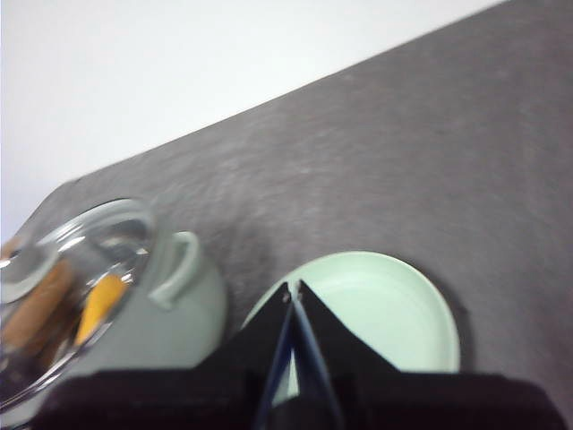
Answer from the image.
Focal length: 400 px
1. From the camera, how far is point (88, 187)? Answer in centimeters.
Approximately 101.4 centimeters.
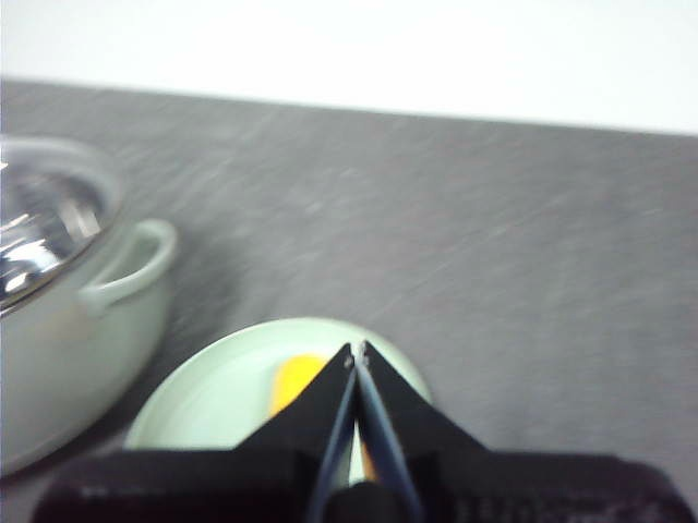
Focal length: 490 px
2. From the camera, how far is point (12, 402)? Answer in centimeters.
Approximately 28.5 centimeters.
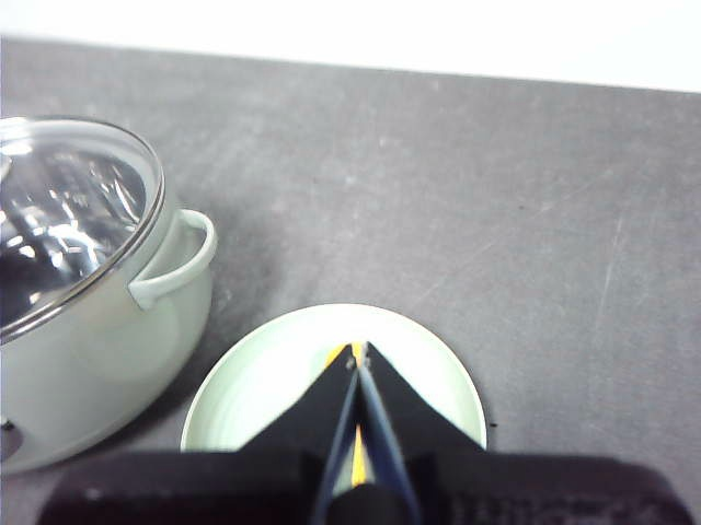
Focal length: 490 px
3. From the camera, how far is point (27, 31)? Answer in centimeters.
Approximately 92.1 centimeters.
